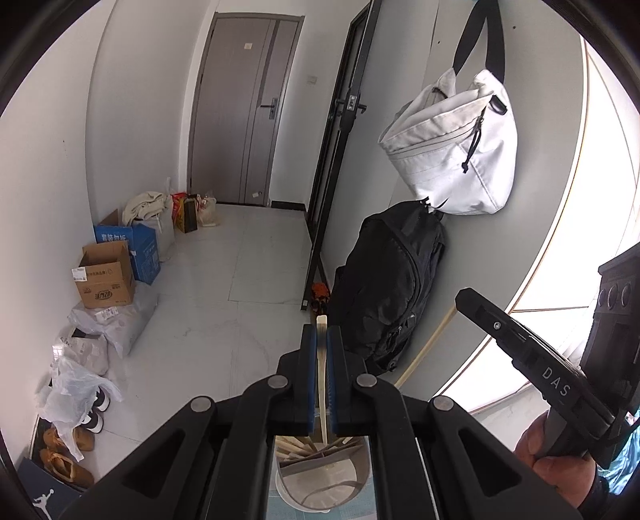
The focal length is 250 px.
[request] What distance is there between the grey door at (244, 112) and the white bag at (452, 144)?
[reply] 219 cm or so.
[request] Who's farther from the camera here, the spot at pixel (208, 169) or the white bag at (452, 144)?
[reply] I'd go with the spot at pixel (208, 169).
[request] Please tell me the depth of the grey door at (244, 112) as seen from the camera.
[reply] 182 cm or so.
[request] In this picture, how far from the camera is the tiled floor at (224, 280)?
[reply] Close to 132 cm.
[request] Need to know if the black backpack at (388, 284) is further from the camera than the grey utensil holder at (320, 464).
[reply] yes
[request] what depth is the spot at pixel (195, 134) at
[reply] Roughly 184 cm.
